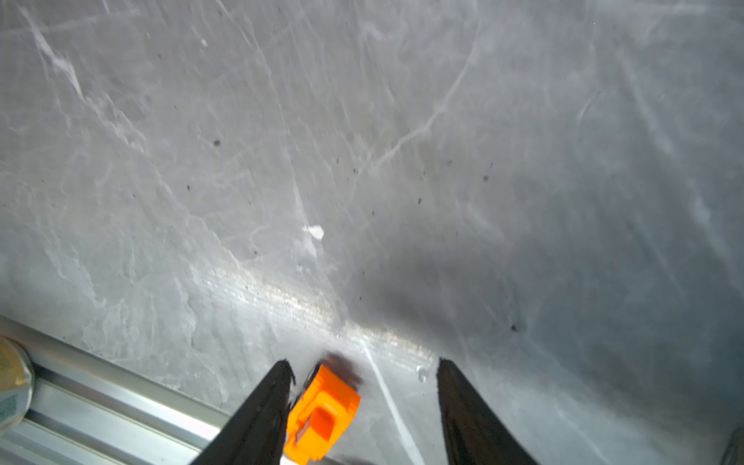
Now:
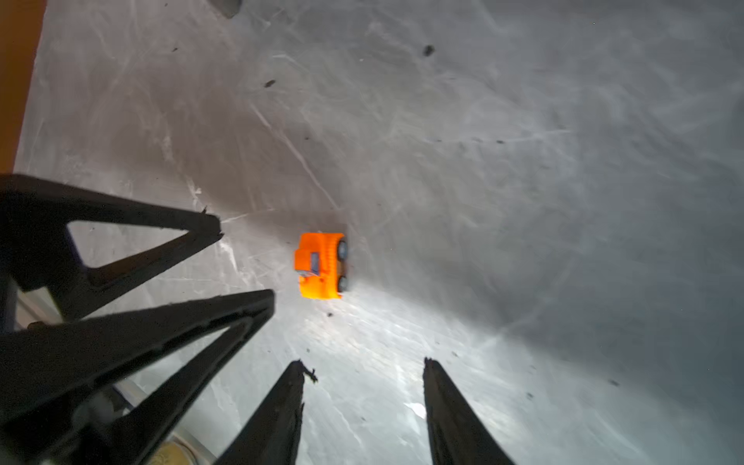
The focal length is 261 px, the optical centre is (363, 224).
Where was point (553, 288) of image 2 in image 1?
[446, 98]
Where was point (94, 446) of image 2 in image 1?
moved
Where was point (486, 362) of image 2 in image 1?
[384, 174]
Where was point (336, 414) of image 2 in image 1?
[224, 253]
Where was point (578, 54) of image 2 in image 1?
out of view
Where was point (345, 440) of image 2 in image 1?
[234, 280]
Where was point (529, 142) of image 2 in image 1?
out of view
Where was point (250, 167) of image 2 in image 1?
out of view
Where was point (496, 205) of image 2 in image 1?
[401, 15]
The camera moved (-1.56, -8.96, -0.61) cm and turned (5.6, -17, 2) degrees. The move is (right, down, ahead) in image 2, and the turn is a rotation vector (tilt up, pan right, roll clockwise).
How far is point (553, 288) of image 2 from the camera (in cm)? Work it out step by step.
Match in image 1: (446, 98)
Lens distortion: small
Corrected for the turn = (446, 98) rotated by (-5.6, 17, -2) degrees = (532, 108)
Parallax in y = 108 − 288 = -180 px
Pixels from centre = 108 − 224 = -116 px
Depth = (focal length × move down − pixels from centre × move ahead) ÷ parallax = (261 × (-8.96) − (-116) × (-0.61)) ÷ (-180) = (-2338.56 − 70.76) ÷ (-180) = -2409.32 ÷ (-180) = 13.4 cm
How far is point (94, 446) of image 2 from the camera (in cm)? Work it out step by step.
Match in image 1: it moved, so can't triangulate
Estimated depth ≈ 7.7 cm
